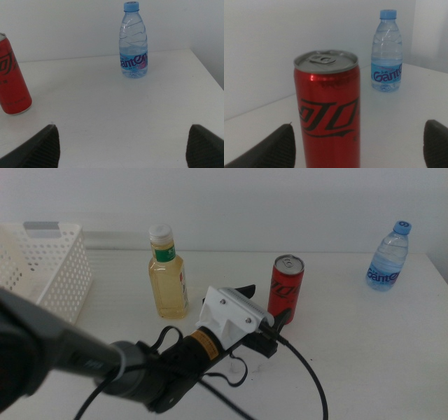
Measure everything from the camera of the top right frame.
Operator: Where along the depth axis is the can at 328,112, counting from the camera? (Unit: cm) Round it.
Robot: 18 cm or so.
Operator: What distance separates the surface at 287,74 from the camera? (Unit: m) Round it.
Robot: The depth is 0.44 m.
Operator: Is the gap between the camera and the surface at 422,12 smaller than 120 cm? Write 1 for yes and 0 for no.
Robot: 1
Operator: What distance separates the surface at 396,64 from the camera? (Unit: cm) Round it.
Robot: I'd estimate 41 cm.
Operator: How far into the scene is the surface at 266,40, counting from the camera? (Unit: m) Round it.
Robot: About 0.39 m from the camera.
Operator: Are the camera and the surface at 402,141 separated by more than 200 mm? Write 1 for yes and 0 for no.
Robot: 1
